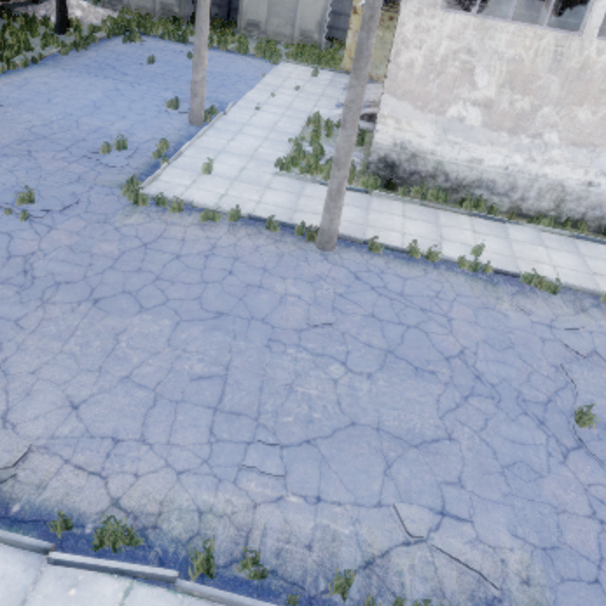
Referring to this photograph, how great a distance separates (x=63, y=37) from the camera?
26217mm

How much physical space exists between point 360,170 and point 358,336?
336 inches

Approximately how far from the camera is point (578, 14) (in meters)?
26.5

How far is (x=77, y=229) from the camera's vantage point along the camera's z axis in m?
12.7

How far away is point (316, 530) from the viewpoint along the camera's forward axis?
25.8 feet

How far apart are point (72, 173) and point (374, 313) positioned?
9061 millimetres

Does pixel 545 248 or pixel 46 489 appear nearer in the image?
pixel 46 489

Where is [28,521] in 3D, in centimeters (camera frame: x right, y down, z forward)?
(-335, 259, 736)

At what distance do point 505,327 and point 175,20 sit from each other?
29.2 metres

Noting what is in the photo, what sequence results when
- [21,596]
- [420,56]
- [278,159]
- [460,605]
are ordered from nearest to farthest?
[21,596] < [460,605] < [420,56] < [278,159]

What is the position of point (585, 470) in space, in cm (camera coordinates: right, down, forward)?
(449, 257, 934)

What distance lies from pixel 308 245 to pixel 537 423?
6.35 meters

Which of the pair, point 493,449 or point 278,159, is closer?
point 493,449

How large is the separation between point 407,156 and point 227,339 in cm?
898

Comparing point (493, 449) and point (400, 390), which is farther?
point (400, 390)

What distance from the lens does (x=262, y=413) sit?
9262 millimetres

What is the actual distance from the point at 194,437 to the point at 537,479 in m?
5.25

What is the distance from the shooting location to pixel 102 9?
33.1m

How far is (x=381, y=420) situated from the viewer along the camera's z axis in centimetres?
953

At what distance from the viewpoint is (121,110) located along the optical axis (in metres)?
19.2

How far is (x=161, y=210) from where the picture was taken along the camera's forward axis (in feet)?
45.7

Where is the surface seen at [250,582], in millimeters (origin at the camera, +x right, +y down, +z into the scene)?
(-619, 3223, 7210)

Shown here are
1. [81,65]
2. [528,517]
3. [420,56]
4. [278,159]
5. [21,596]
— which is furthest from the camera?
[81,65]
